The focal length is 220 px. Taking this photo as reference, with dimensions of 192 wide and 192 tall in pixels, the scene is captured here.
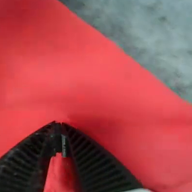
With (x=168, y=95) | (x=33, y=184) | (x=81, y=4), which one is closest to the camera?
(x=33, y=184)

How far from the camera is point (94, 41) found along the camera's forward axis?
0.127 meters

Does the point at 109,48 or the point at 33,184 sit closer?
the point at 33,184

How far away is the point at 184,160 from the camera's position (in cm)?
15.3

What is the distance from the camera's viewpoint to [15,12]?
4.70 inches

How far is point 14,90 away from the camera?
0.436 ft

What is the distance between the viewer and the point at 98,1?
119 millimetres

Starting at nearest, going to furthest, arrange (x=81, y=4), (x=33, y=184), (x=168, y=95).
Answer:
(x=33, y=184) < (x=81, y=4) < (x=168, y=95)

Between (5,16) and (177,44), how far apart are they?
9.8 centimetres

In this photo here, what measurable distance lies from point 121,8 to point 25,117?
86 mm

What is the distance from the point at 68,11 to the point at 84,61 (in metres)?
0.029

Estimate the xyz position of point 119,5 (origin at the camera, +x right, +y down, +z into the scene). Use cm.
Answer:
(1.2, -4.8, 12.1)

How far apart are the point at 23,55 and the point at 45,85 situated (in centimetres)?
2.1

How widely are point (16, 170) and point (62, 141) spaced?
0.037m

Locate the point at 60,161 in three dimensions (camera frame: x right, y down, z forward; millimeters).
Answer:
(-23, 42, 139)

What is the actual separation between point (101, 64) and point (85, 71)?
0.011 metres

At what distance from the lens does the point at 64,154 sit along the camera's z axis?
0.123 metres

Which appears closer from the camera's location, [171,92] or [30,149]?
[30,149]

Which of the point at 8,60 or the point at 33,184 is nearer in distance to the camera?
the point at 33,184

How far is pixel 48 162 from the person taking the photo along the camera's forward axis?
11.5 cm

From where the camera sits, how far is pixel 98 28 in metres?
0.126

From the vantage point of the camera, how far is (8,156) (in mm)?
96

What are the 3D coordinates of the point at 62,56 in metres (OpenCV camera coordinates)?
(-0.020, -0.023, 0.130)
